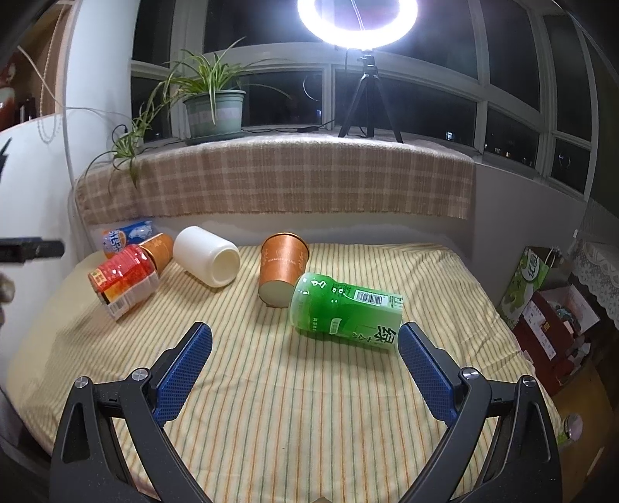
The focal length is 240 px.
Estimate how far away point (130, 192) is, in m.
0.40
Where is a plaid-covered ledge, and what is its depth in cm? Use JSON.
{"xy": [271, 182], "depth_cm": 39.6}
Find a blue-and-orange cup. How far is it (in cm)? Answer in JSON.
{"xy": [126, 236], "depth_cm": 38.6}
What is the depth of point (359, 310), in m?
0.23
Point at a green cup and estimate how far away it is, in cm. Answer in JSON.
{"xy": [346, 312], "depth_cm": 23.0}
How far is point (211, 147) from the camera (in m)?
0.37
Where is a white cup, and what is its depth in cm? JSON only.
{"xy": [207, 255], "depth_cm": 30.2}
